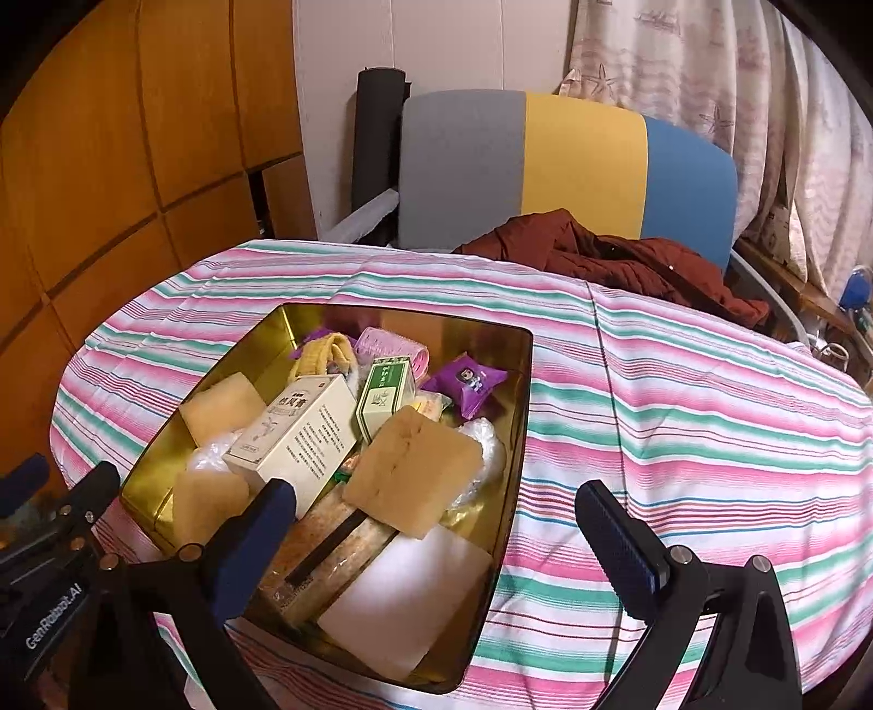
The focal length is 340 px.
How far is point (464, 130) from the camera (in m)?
0.78
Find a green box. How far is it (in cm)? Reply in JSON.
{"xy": [385, 393], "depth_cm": 23.1}
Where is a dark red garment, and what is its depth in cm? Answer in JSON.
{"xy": [611, 256], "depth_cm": 55.7}
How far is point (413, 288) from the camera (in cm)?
43.8
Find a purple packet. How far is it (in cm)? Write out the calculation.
Pixel: (467, 382)
Opposite edges: (443, 366), (487, 397)
Size in the image = sqrt((487 - 443)**2 + (397 - 366)**2) = 54 px
Actual size ~ 4.6 cm
Depth = focal length * actual size / size in the image = 340 * 4.6 / 54 = 29.0 cm
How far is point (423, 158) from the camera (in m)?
0.85
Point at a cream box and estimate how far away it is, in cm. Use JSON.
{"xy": [298, 435], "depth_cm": 19.7}
